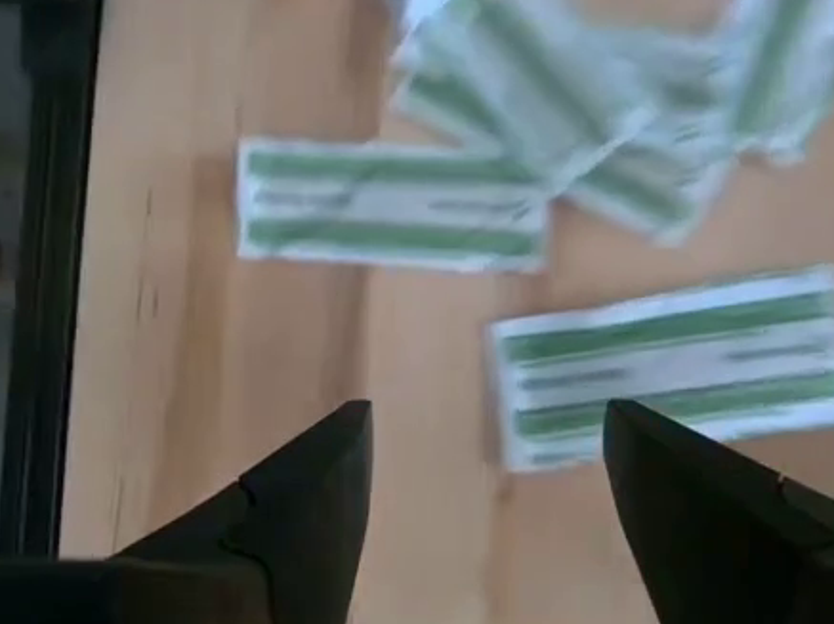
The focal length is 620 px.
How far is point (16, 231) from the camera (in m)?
0.196
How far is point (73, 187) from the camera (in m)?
0.193
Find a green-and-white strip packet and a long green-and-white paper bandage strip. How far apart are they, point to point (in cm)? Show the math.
Green-and-white strip packet: at (735, 355), depth: about 15.6 cm
Long green-and-white paper bandage strip: at (497, 27), depth: about 16.9 cm
Difference across the image: about 10.7 cm
Depth difference = 16.9 - 15.6 = 1.3 cm
Total distance = sqrt(difference across the image^2 + depth difference^2) = sqrt(10.7^2 + 1.3^2) = 10.8 cm
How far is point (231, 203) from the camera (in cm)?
18.4
